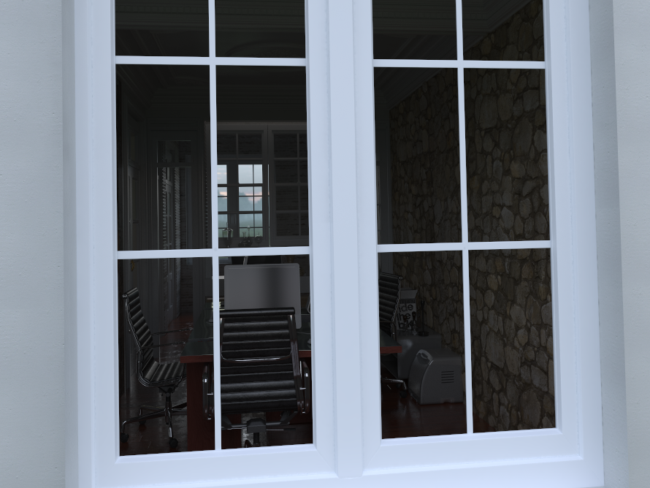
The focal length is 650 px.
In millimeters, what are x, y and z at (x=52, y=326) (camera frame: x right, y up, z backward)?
(-786, -238, -1888)

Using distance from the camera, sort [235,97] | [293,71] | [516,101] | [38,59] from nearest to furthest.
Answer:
[38,59], [516,101], [293,71], [235,97]

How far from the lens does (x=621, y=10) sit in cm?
207

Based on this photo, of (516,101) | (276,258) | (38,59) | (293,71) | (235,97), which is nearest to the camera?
(38,59)

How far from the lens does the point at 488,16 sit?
4325 millimetres

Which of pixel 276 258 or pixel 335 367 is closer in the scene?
pixel 335 367

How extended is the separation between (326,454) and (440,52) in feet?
14.0

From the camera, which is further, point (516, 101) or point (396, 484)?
point (516, 101)

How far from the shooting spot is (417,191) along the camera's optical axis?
6.46 metres

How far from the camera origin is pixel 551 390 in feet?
12.3

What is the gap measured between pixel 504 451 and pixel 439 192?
3961 millimetres

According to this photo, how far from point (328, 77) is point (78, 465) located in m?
1.26

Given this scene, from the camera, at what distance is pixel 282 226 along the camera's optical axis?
307 inches

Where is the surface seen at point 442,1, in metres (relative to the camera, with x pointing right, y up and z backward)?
(0.80, 1.63, -4.26)

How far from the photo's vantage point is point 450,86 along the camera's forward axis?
5.31m

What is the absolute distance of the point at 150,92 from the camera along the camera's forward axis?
6.85 metres

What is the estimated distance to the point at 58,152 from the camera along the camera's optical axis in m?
1.87

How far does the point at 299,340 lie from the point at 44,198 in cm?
250

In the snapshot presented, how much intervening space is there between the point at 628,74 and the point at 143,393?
16.1 feet

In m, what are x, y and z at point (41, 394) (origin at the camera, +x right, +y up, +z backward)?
(-0.81, -0.43, -1.89)

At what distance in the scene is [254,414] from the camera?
16.8 feet

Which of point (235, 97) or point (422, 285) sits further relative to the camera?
point (235, 97)

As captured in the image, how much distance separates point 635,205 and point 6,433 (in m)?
2.04
